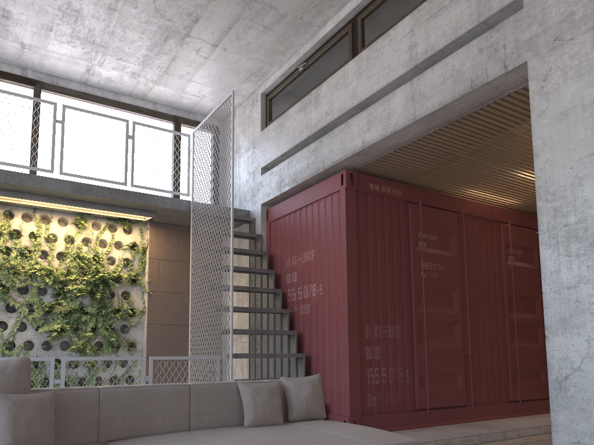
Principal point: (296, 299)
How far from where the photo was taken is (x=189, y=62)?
7.15 m

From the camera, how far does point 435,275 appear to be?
21.9 feet

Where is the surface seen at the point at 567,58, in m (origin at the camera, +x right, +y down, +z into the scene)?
(1.96, -1.74, 3.68)

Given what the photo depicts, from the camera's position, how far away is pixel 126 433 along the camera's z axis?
3.38 metres

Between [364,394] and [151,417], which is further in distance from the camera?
[364,394]

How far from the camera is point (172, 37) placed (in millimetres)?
6594

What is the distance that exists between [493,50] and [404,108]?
1.04 metres

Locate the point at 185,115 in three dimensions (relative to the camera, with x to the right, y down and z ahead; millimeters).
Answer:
(-1864, -3091, 8534)

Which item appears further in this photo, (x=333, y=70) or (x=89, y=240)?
(x=89, y=240)

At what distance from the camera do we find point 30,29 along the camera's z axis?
641 cm

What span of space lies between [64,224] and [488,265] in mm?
6227

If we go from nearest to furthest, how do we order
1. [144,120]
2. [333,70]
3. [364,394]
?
1. [364,394]
2. [333,70]
3. [144,120]

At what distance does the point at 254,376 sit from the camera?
7397mm

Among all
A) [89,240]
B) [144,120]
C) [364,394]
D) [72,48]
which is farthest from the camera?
[144,120]

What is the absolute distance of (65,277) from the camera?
7172 millimetres

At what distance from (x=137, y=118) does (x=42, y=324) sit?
3518mm

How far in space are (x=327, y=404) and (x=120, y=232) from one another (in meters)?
4.15

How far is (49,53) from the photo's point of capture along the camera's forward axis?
6.92 meters

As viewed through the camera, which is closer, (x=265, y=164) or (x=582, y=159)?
(x=582, y=159)

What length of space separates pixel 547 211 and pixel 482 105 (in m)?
1.46

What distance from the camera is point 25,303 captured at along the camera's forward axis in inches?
273

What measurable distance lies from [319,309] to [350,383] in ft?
3.51

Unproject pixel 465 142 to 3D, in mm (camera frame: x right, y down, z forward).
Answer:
(1819, -1694, 5490)
